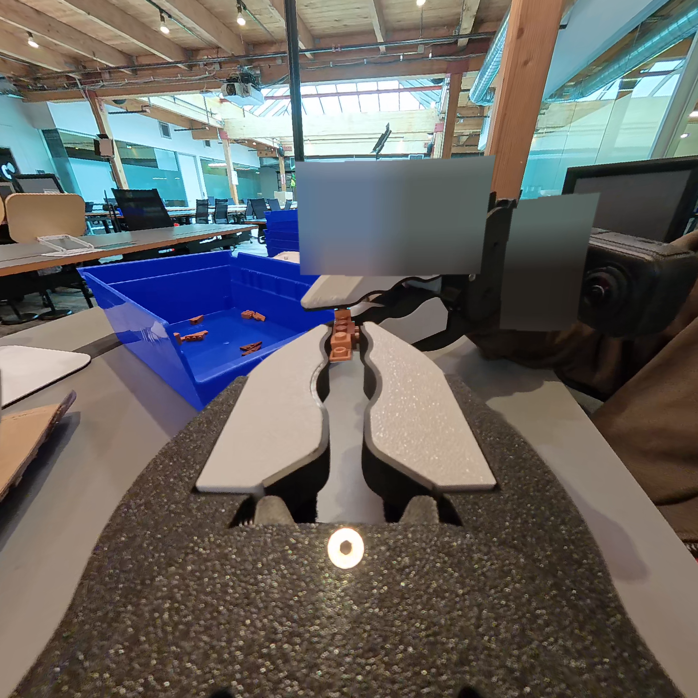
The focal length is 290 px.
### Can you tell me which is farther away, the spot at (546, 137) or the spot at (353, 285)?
The farther one is the spot at (546, 137).

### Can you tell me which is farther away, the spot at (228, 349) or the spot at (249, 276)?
The farther one is the spot at (249, 276).

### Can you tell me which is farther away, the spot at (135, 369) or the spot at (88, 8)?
The farther one is the spot at (88, 8).

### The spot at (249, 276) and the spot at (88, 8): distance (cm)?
Estimated: 614.3 centimetres.

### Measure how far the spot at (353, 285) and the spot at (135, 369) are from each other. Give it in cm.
About 34.2 centimetres, straight-line.

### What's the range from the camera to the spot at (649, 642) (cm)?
The camera is 13.8 centimetres from the spot at (649, 642).

